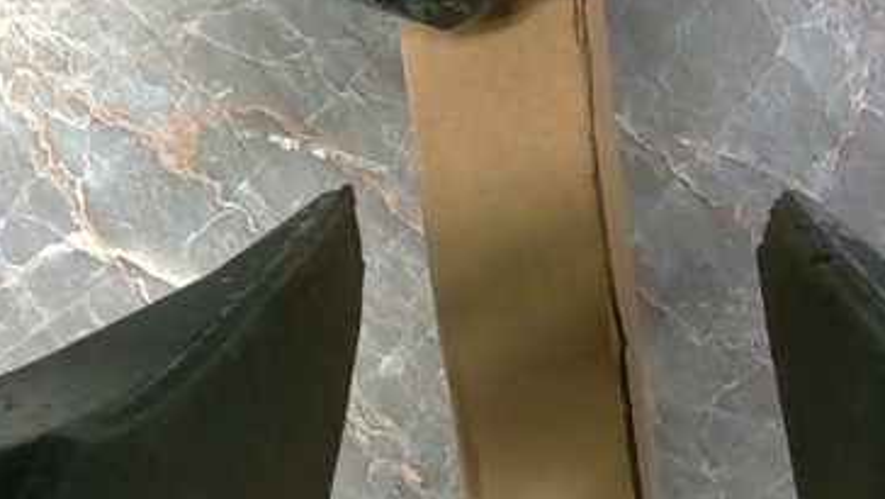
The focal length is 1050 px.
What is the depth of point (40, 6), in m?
0.214
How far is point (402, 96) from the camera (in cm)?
22.6
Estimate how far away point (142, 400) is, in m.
0.077
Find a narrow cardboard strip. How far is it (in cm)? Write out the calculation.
Position in the image: (509, 79)
Opposite edges: (439, 328), (634, 305)
Size in pixels = sqrt((634 - 439)^2 + (328 - 305)^2) = 196 px
Real size: about 2.8 cm
Depth = focal length * real size / size in pixels = 1050 * 2.8 / 196 = 15.0 cm
